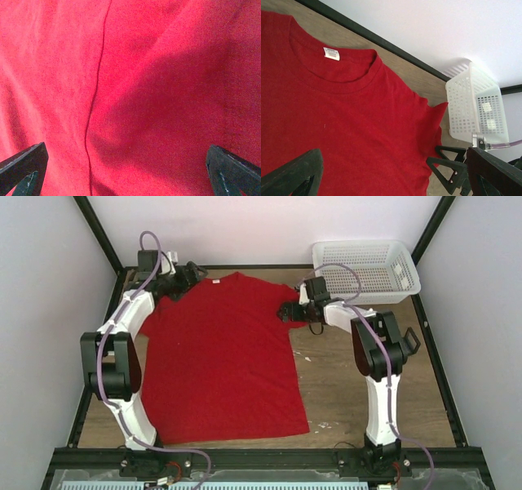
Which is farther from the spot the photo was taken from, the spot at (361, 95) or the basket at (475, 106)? the basket at (475, 106)
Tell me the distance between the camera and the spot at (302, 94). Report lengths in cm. around 23.2 cm
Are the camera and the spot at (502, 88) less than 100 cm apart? yep
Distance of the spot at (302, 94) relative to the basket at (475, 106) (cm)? around 42.5 cm
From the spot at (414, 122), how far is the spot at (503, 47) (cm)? around 33.0 cm
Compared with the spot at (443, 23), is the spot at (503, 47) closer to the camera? nope
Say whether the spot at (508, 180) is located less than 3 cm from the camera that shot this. nope
